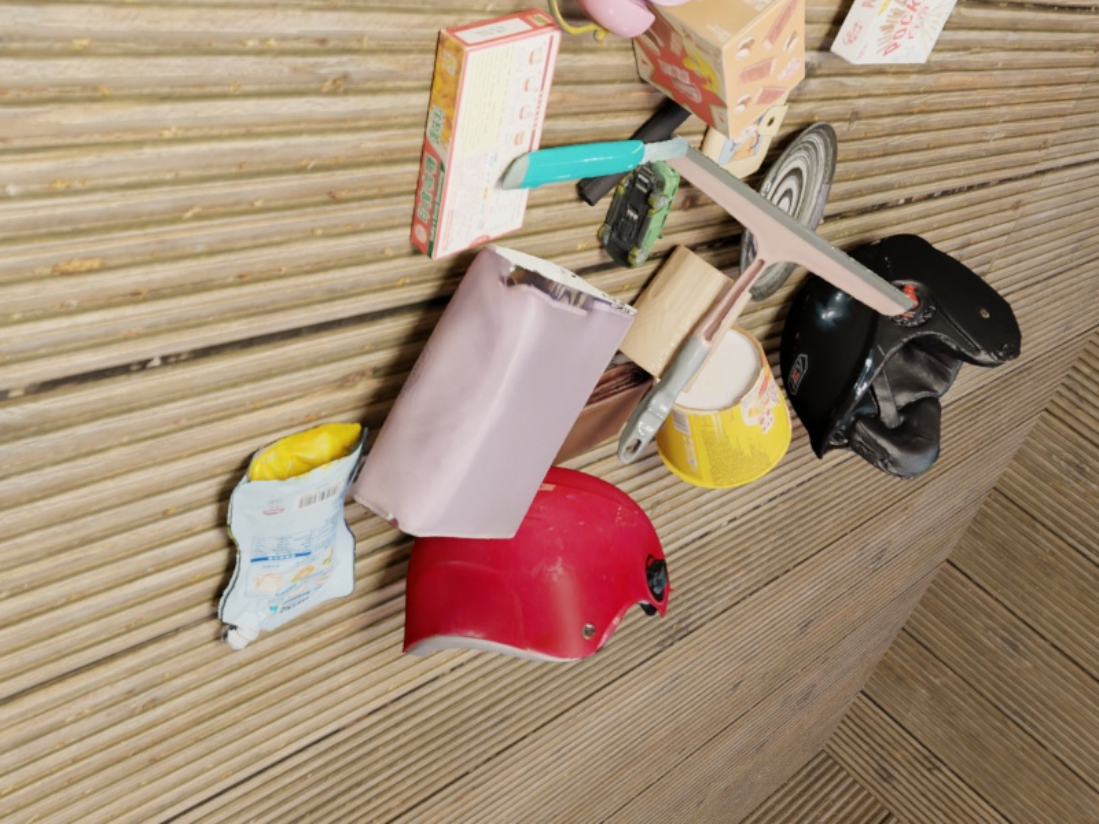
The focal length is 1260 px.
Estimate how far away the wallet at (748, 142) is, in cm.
103.8
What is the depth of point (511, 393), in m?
0.840
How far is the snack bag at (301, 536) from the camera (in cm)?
89.0
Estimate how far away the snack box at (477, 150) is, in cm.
78.9
